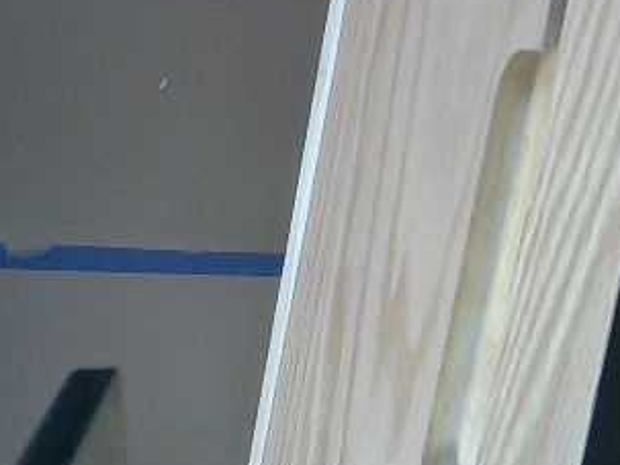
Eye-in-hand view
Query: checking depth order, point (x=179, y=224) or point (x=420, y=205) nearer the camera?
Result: point (x=420, y=205)
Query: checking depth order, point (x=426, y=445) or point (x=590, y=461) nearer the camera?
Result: point (x=590, y=461)
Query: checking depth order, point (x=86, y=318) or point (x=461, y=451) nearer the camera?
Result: point (x=461, y=451)
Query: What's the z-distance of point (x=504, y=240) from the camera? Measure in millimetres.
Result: 239
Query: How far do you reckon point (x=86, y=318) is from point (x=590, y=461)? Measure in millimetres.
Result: 256
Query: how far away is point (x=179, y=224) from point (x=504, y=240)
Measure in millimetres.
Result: 171
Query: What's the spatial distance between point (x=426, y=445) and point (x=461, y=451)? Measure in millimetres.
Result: 15
